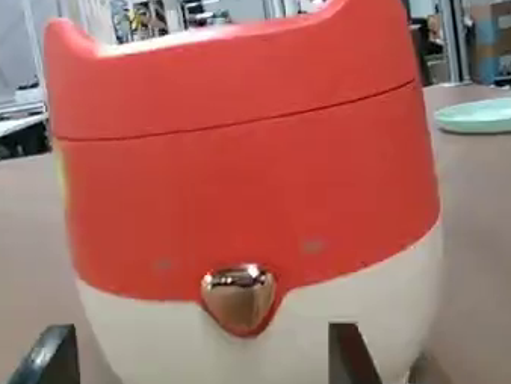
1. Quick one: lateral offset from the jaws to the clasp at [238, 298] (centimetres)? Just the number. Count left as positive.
-0.8
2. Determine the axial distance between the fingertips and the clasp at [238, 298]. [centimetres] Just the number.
4.6
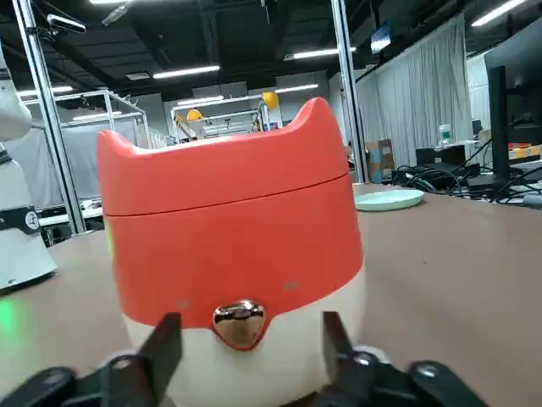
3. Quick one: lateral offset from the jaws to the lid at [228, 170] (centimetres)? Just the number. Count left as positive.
1.3
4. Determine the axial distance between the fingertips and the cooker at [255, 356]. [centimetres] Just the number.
1.4
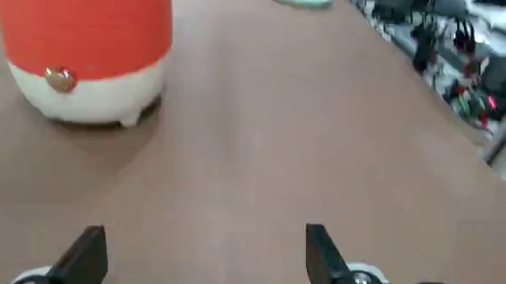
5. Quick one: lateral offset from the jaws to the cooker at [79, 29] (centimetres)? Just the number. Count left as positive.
12.5
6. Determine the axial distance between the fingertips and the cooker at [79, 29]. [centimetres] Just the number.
15.9
